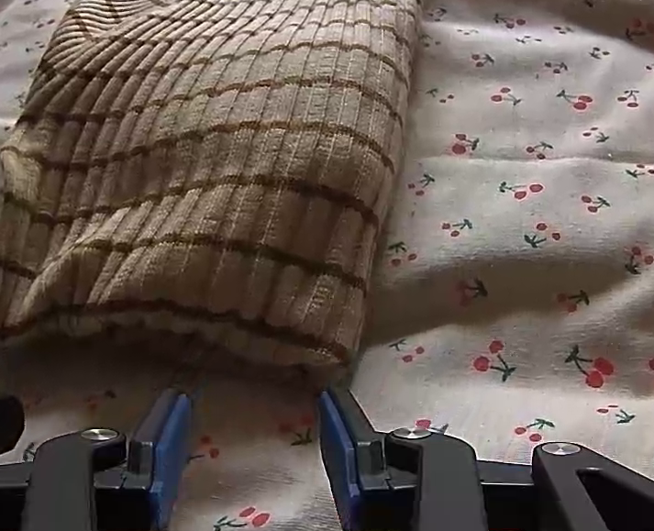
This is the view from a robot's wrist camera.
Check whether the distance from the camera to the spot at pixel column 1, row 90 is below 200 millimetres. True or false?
False
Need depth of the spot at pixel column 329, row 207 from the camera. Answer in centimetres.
Roughly 24.4 centimetres
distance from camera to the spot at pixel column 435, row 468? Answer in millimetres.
Roughly 90 millimetres
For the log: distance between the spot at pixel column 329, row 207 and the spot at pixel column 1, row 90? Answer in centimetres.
Roughly 26.6 centimetres
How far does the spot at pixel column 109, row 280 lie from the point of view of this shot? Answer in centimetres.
Roughly 24.2 centimetres
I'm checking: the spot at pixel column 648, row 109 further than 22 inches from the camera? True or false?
False
